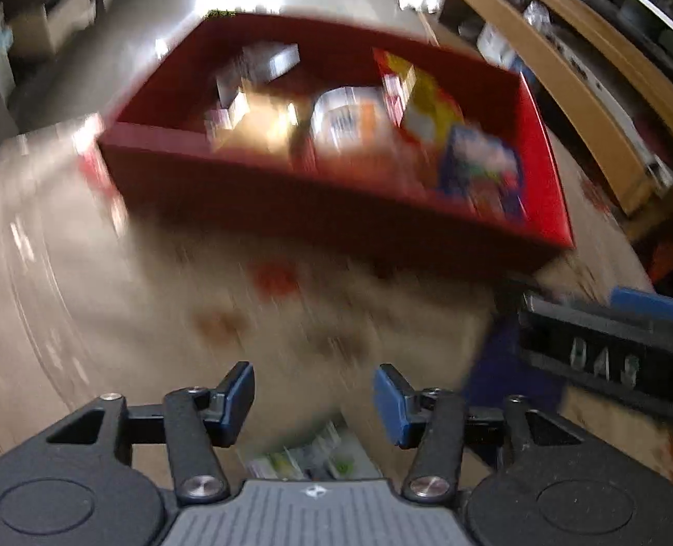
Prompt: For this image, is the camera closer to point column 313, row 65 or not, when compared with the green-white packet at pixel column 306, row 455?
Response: No.

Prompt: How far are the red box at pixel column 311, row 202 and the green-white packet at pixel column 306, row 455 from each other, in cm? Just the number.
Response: 13.0

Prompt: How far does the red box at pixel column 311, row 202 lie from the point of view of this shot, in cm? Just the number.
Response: 20.2

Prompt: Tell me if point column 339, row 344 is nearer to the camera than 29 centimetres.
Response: Yes.

